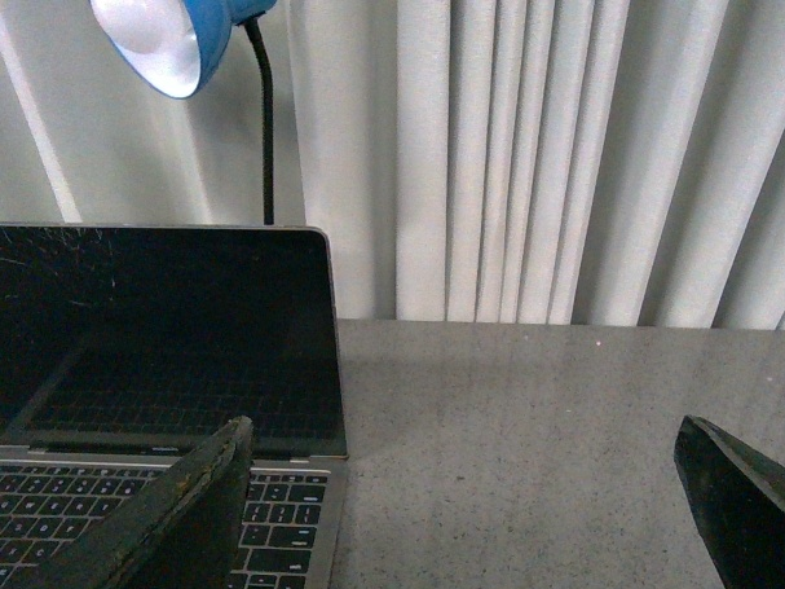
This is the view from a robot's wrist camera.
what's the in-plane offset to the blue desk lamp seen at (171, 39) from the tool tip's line Left 17.7 cm, up 5.9 cm.
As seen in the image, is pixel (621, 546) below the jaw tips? Yes.
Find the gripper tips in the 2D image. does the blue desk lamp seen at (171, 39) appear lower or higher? Higher.
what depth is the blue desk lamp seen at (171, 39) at 35.3 cm.
